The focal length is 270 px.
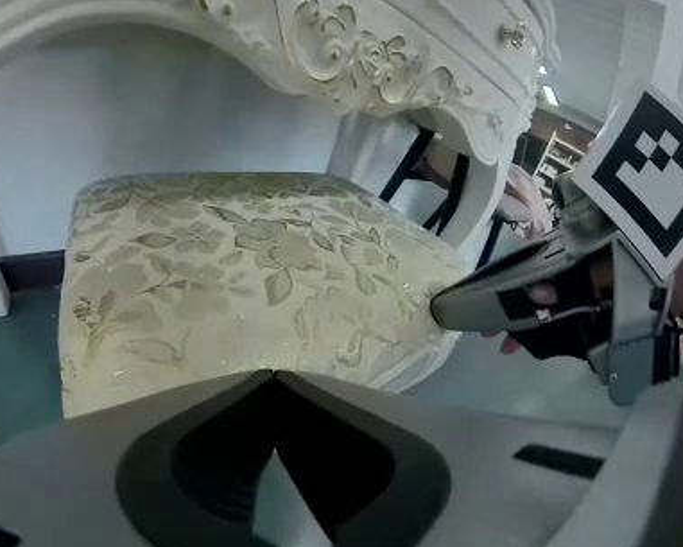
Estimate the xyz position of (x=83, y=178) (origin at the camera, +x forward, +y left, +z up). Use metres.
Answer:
(0.361, 0.502, 0.182)

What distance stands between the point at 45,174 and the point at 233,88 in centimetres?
43.6

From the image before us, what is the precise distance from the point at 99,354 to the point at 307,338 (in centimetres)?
10.0

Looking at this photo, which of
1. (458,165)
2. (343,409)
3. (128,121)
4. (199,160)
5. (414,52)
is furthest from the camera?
(458,165)

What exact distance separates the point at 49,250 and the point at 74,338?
588 mm

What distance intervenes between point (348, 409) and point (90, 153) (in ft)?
1.99

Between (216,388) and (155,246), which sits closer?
(216,388)

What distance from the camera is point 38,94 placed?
21.4 cm

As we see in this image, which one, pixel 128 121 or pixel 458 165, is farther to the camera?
pixel 458 165

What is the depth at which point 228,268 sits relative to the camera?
0.447 ft

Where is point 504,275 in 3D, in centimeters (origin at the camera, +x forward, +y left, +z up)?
(17.2, -10.5, -0.3)

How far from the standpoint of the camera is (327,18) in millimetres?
124

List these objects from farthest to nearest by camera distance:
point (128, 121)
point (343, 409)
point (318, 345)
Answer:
1. point (128, 121)
2. point (318, 345)
3. point (343, 409)

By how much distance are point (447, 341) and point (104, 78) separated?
0.63m

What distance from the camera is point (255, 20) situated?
10.0cm

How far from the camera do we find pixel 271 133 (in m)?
0.61

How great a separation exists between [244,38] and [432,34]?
0.589 ft

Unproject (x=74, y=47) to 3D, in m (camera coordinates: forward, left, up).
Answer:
(0.216, 0.424, 0.378)

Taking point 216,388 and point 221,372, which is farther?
point 221,372

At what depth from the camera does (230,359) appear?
113 mm

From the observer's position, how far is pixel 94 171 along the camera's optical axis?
370mm

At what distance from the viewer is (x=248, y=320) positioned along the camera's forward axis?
125 mm

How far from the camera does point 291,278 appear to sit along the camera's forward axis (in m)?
0.15
